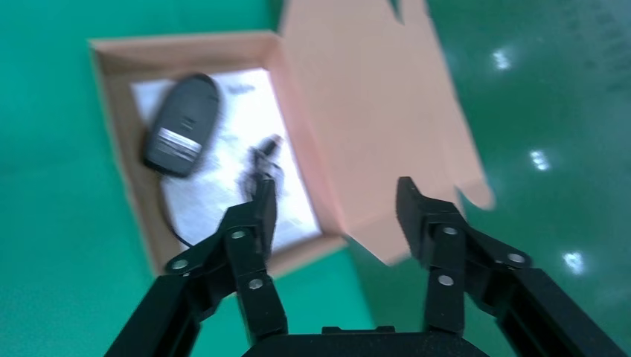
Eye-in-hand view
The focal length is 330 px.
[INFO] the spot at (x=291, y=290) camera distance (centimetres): 37.1
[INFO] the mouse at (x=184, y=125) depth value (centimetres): 32.3
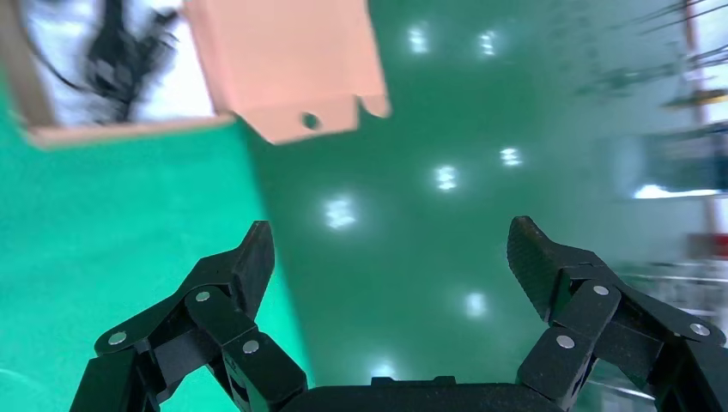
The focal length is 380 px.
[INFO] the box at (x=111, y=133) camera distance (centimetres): 39.1
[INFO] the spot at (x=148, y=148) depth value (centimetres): 41.5
